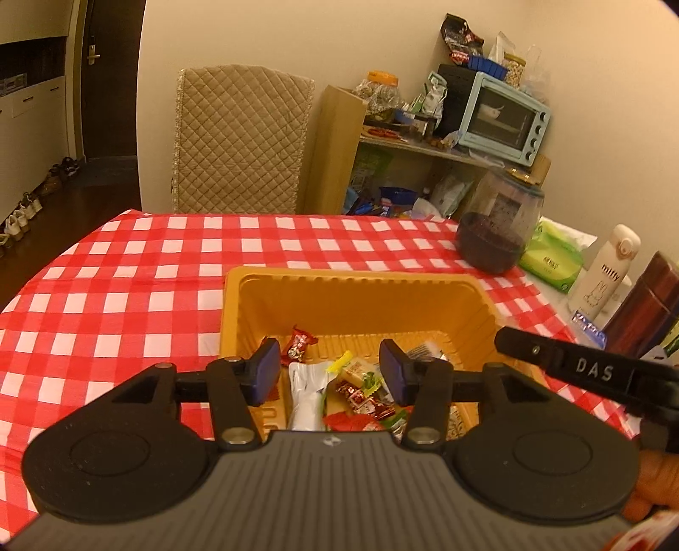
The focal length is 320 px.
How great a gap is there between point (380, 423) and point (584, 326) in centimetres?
38.4

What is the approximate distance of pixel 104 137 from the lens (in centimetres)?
212.7

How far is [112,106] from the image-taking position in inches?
77.97

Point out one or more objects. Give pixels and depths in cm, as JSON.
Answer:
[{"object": "red wrapped candy", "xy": [299, 341], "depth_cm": 27.9}, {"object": "white packet", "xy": [306, 396], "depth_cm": 23.2}]

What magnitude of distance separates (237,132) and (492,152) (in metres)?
0.93

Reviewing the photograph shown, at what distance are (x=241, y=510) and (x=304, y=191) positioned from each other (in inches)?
51.27

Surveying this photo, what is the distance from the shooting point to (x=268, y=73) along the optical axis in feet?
2.70

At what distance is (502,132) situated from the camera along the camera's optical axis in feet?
3.40

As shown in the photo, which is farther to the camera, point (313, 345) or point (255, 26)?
point (255, 26)

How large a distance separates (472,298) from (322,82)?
1041 mm

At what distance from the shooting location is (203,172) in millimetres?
913

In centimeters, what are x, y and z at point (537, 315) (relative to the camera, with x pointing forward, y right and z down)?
(41.0, 31.8, 7.5)

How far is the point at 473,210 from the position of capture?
1.507 ft

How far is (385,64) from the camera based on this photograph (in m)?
1.04

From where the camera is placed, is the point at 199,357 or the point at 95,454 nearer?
the point at 95,454

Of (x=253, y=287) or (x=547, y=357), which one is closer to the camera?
(x=547, y=357)

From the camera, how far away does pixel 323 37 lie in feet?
3.08

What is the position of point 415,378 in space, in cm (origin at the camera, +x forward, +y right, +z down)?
(9.6, 2.7, 3.6)
